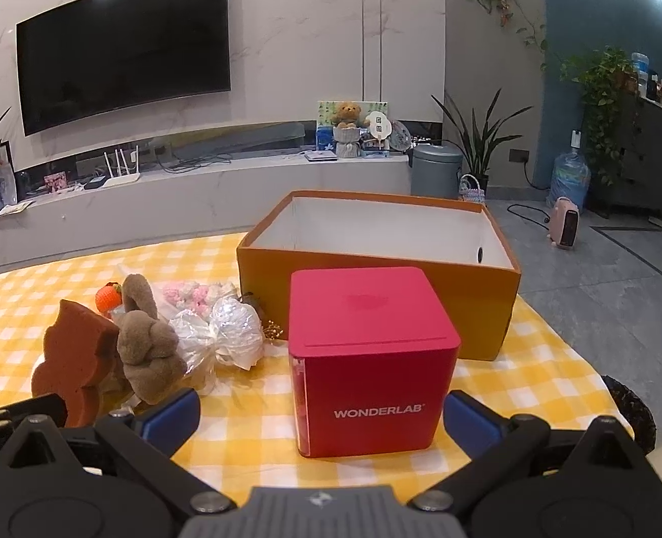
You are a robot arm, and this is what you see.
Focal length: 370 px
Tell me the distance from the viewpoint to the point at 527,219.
About 2037 millimetres
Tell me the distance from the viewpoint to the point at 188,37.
About 1511 millimetres
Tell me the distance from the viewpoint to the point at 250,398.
About 348 millimetres
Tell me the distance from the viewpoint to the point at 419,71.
About 1895 millimetres
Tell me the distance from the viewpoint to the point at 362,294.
About 300 millimetres
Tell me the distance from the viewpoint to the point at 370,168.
About 1854 millimetres
